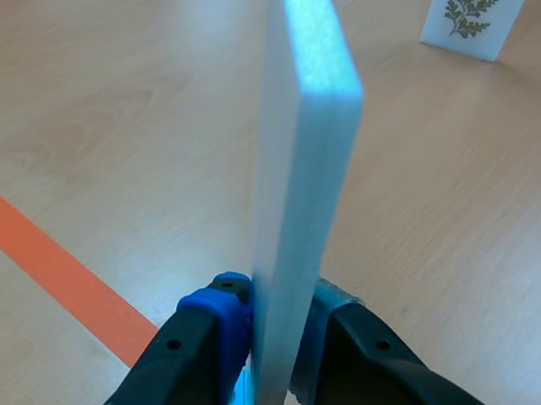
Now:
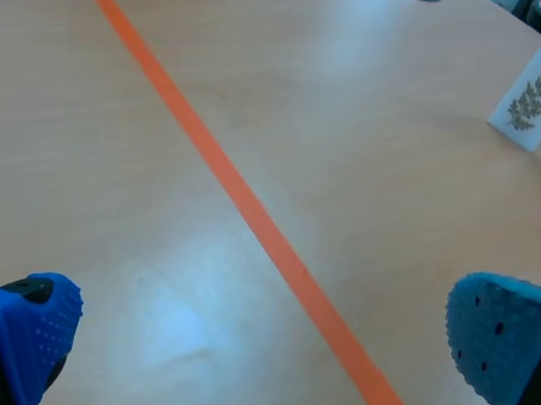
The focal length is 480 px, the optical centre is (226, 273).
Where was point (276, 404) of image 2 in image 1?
out of view
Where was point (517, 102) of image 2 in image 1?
[454, 0]
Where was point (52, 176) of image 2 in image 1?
out of view
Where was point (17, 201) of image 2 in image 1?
out of view
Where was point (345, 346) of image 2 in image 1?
out of view
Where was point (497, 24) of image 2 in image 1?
out of view
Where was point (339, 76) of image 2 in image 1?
[205, 52]
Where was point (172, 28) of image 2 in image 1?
out of view
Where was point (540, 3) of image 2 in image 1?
out of view
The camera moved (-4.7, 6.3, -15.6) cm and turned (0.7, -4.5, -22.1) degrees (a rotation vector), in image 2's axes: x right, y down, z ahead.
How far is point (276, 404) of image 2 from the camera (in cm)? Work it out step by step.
In image 1: out of view, so can't triangulate
Depth by eye ≈ 26.4 cm
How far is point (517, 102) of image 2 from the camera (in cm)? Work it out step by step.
In image 1: (454, 0)
Lens distortion: small
Corrected for the turn = (454, 0) rotated by (-0.7, 4.5, 22.1) degrees = (590, 112)
Disparity in x = 590 - 517 = 73 px
Pixels from centre = 590 - 226 = 364 px
Depth = (focal length * move right - pixels from centre * move ahead) / disparity = (480 * (-4.7) - 364 * (-15.6)) / 73 = (-2256 - (-5678.4)) / 73 = 3422.4 / 73 = 46.9 cm
